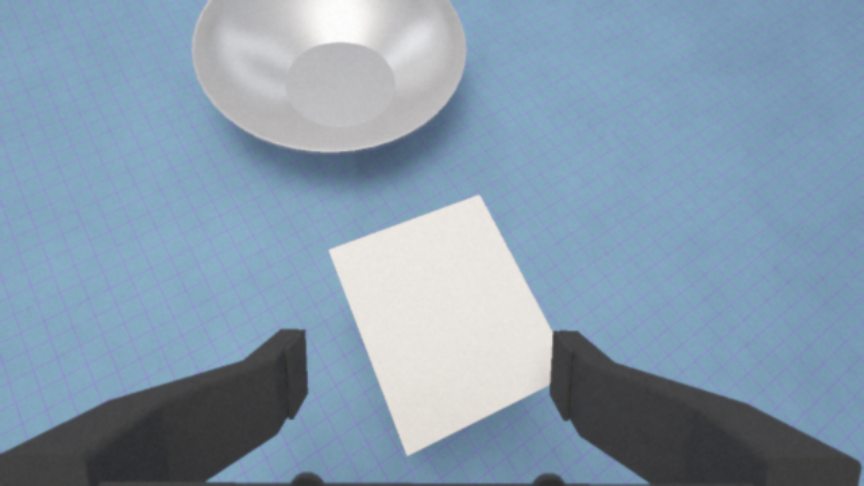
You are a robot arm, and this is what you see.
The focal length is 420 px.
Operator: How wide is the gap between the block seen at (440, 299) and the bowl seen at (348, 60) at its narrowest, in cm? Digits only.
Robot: 6.2
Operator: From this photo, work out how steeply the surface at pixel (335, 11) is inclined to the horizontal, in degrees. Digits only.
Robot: 32
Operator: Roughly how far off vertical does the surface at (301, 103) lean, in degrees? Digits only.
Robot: 89
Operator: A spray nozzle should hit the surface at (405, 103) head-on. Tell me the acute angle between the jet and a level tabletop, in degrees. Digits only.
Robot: 60
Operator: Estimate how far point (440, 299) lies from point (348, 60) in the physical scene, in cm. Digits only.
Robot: 20.6
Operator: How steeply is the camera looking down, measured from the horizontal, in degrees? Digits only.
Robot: 68
